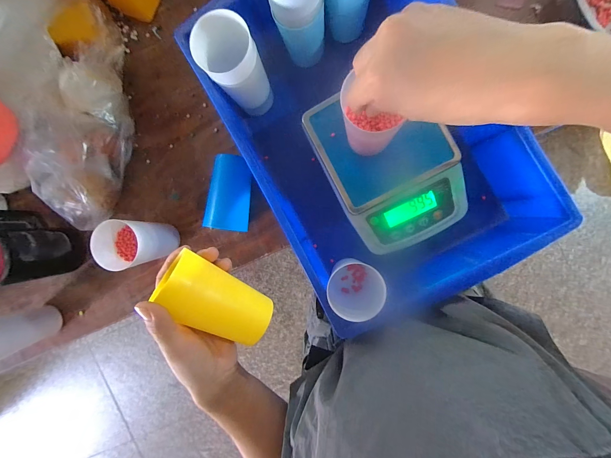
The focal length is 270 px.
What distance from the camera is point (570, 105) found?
5.87 inches

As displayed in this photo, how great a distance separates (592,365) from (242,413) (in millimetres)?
1699

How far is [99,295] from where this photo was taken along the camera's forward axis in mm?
467

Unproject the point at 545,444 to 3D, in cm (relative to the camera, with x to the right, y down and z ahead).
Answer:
(12.8, 11.5, 14.4)

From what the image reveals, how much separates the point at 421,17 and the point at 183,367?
31.8cm

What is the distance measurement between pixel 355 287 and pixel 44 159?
486 mm

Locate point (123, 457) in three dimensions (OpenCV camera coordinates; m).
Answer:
(-1.186, 1.488, 1.760)

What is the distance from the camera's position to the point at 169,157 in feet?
1.460

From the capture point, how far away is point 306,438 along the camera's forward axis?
0.220 metres

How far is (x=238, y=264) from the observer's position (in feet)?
1.395

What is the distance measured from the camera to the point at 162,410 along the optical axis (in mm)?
1672

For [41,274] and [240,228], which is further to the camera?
[41,274]

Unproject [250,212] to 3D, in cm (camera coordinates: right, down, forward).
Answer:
(-8.6, -2.6, 42.1)

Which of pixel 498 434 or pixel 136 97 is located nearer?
pixel 498 434

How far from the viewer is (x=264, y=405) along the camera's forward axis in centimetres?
31.8

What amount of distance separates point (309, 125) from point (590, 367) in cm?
172.1

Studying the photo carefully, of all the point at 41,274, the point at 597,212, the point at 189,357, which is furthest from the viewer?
the point at 597,212

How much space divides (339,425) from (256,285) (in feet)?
4.112

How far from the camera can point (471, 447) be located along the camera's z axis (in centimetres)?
15.7

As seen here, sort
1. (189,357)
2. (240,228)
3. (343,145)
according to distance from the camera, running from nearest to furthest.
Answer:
1. (189,357)
2. (343,145)
3. (240,228)

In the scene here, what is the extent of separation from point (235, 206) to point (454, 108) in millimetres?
293

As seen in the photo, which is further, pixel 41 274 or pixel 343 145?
pixel 41 274

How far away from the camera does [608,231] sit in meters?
1.165
